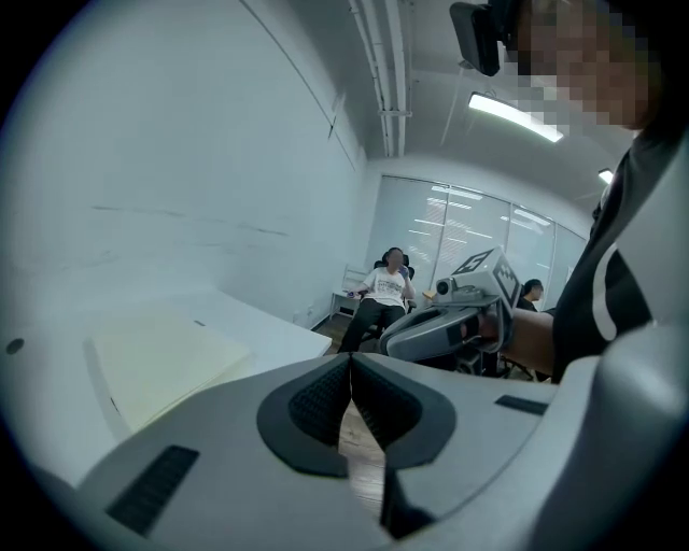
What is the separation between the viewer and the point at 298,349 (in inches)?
16.07

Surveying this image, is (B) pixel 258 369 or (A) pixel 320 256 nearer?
(B) pixel 258 369

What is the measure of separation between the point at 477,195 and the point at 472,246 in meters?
0.837

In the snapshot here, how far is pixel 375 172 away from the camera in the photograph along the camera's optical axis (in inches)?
93.96

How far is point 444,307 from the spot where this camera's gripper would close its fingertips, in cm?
13.5

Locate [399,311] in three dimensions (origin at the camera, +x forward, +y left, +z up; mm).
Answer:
(1558, -527, -384)

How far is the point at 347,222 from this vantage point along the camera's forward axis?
220.0 centimetres

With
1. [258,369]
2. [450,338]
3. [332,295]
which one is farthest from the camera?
[332,295]

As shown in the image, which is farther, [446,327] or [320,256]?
[320,256]

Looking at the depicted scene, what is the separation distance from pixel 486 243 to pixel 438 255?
0.819 meters

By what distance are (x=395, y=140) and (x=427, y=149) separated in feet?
2.137

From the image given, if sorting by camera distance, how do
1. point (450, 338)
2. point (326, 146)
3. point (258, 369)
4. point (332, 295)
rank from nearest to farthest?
point (450, 338) < point (258, 369) < point (326, 146) < point (332, 295)

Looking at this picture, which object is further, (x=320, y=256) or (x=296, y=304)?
(x=320, y=256)

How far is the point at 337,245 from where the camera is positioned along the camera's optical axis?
6.671 ft

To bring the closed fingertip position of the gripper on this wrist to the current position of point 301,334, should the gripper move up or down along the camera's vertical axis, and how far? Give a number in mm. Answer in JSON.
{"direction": "down", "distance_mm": 138}

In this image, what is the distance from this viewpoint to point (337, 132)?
133.3 centimetres

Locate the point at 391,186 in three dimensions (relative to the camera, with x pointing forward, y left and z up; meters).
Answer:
(2.366, -0.702, 1.381)

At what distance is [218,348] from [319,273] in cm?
148.8

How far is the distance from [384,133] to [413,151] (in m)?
0.702

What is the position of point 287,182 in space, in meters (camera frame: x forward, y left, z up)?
(0.955, 0.389, 0.599)

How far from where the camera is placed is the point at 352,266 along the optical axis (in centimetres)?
260.6

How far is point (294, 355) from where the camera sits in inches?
14.99

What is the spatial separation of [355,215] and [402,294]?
141.9 centimetres

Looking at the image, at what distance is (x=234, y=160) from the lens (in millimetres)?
566

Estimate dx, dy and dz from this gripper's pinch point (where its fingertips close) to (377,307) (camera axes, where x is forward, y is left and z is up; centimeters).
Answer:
(147.1, -29.2, -28.6)

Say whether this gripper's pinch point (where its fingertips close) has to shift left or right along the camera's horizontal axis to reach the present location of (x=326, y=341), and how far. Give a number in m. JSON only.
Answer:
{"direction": "left", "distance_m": 0.070}

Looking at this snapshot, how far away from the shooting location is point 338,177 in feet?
5.310
